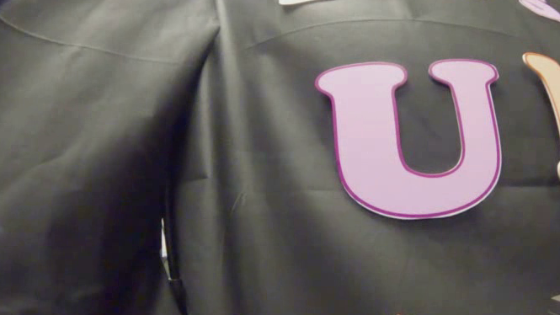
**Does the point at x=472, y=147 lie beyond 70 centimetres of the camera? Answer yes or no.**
No

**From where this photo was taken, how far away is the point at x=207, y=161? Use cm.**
Estimated at 43.9 centimetres.

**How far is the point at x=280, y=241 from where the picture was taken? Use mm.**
Estimated at 438 millimetres.

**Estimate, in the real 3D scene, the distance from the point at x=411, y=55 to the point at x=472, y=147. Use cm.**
It's about 21.5 centimetres.

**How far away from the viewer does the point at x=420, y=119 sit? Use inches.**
About 15.6 inches.

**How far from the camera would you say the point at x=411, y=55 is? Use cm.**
Estimated at 42.2 centimetres.

